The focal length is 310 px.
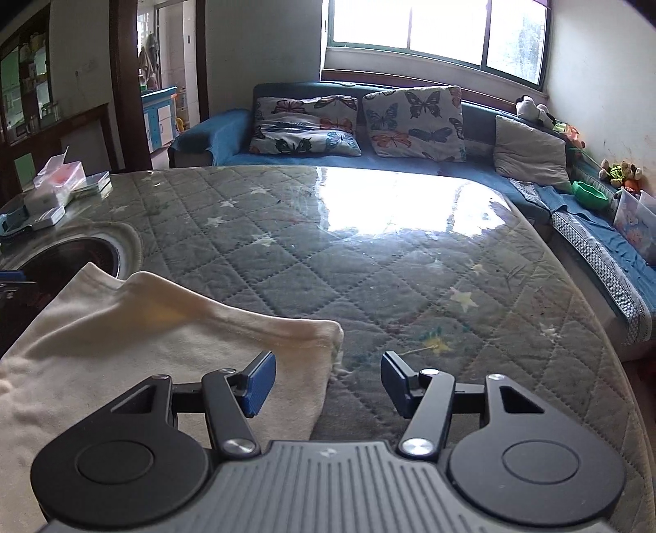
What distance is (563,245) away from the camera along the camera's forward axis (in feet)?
3.921

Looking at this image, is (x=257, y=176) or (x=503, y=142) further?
(x=503, y=142)

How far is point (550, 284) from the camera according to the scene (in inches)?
10.63

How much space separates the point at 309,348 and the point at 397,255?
0.474ft

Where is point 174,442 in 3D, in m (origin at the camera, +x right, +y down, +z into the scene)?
(-0.033, 0.034, 0.053)

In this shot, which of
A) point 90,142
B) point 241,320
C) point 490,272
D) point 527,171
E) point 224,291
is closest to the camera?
point 241,320

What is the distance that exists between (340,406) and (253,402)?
0.290 ft

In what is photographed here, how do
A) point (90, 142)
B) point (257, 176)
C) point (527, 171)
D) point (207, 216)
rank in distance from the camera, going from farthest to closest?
point (90, 142) → point (527, 171) → point (257, 176) → point (207, 216)

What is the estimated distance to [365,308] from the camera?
0.236 m

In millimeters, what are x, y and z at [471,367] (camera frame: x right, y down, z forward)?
(102, 59, 195)

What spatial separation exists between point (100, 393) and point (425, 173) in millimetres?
1558

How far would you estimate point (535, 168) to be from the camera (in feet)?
4.981

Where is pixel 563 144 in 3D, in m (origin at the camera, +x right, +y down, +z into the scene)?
(1.636, -0.971, 1.483)

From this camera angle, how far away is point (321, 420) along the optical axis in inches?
6.52

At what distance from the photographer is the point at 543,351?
20.3 cm

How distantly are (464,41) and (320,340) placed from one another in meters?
2.978

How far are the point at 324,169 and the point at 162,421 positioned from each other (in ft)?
1.489

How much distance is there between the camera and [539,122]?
61.24 inches

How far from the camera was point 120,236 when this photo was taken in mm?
308

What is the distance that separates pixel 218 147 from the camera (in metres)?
1.232

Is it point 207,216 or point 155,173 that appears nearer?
point 207,216

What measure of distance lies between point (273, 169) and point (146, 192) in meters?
0.208

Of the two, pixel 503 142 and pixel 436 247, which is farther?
pixel 503 142
